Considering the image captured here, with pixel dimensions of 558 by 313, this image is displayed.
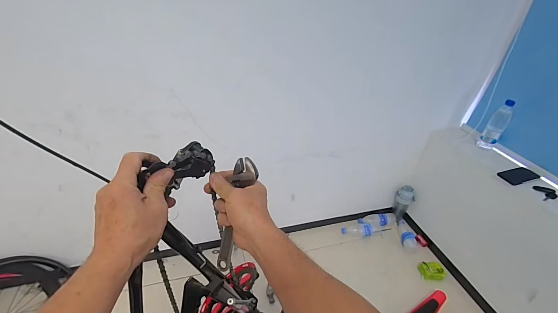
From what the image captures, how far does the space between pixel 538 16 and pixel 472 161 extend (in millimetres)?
564

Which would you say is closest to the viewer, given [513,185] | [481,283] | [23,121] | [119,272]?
[119,272]

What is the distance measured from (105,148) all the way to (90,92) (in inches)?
7.55

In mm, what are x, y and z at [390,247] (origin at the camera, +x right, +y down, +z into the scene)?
(568, 465, 1457)

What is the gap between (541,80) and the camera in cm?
105.3

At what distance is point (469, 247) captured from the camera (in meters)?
1.318

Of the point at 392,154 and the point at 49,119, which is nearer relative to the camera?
the point at 49,119

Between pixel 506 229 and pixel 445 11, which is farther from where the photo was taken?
pixel 445 11

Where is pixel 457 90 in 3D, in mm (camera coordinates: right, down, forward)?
(828, -307, 1329)

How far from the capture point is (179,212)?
4.054ft

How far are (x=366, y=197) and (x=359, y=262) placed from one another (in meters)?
0.340

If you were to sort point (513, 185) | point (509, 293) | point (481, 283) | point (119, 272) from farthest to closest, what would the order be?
point (481, 283)
point (509, 293)
point (513, 185)
point (119, 272)

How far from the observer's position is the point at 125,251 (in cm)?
29.9

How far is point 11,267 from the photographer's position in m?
1.118

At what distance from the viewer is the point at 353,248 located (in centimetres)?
152.5

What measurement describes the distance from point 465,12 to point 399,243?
1.089 meters

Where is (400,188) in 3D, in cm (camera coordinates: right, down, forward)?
(65.2, 17.3, 154.0)

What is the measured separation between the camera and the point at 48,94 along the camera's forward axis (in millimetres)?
823

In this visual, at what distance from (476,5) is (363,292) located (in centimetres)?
137.6

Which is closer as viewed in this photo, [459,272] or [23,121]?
[23,121]

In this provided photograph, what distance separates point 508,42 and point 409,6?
427mm

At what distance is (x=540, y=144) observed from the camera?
3.863ft

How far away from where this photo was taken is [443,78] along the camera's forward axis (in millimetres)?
1342
